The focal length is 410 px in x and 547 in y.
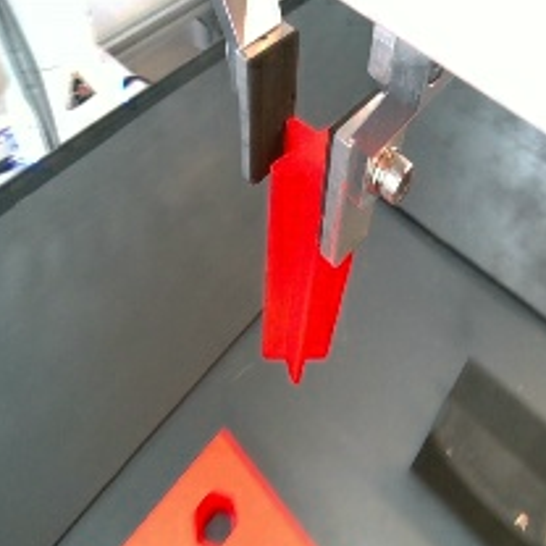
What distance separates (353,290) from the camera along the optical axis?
0.515m

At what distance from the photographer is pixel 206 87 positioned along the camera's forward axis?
0.453 metres

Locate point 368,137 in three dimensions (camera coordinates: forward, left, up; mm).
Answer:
(104, -24, 26)

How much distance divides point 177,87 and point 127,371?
0.226 metres

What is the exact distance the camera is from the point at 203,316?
45.1 cm

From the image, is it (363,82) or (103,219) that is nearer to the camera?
(103,219)

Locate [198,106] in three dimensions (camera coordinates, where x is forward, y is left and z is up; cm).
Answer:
(44.8, 8.1, 13.6)

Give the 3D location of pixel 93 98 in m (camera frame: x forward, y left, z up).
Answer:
(0.525, 0.229, 0.167)

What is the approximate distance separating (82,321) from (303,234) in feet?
0.991

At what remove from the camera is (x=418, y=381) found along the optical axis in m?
0.454

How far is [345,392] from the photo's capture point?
44.8 centimetres

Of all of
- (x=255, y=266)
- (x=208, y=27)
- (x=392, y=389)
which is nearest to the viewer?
(x=392, y=389)

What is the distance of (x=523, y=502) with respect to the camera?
0.385m

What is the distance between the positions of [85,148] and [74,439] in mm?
207

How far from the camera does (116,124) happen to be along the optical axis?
1.340 ft

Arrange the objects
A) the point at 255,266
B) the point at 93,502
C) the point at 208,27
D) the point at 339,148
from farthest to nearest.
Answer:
the point at 208,27 > the point at 255,266 > the point at 93,502 > the point at 339,148

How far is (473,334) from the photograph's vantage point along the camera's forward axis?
48.2 cm

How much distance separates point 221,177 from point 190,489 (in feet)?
0.812

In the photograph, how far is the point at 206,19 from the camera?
0.967m

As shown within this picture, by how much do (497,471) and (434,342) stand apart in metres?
0.121

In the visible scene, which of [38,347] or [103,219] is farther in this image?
[103,219]

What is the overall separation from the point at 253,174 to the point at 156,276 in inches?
11.52

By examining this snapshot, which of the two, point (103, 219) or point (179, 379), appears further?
point (179, 379)
